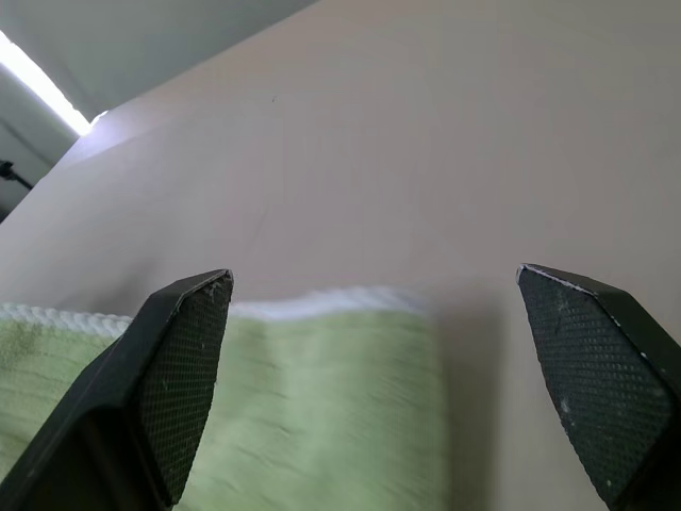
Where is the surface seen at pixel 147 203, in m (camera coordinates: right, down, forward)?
(-0.185, -0.051, 0.412)

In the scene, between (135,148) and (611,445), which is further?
(135,148)

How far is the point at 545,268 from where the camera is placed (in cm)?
9.5

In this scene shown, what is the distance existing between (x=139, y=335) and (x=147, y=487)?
23 mm

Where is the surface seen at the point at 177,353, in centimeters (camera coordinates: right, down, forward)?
(-2.6, 1.6, 6.9)

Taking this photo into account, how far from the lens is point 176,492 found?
0.223 feet

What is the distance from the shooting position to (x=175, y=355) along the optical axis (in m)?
0.07

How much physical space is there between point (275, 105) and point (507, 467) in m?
0.36

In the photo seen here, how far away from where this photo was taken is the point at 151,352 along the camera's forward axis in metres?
0.06

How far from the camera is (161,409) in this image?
0.06 meters

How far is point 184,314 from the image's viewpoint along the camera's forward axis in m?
0.07

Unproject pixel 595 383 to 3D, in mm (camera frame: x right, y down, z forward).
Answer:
(45, 22, 72)

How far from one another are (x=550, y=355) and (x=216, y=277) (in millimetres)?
74

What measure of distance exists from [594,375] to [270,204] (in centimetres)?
24.0

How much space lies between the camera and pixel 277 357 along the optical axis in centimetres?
17.5

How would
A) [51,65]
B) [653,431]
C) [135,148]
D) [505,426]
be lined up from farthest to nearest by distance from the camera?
[51,65], [135,148], [505,426], [653,431]

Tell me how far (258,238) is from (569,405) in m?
0.22

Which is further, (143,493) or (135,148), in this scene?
(135,148)

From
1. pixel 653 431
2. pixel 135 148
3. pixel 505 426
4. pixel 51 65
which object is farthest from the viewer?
pixel 51 65

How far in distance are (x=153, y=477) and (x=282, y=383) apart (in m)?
0.10

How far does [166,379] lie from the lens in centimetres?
6.5

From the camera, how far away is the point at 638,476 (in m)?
0.06

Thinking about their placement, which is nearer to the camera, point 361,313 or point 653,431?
point 653,431
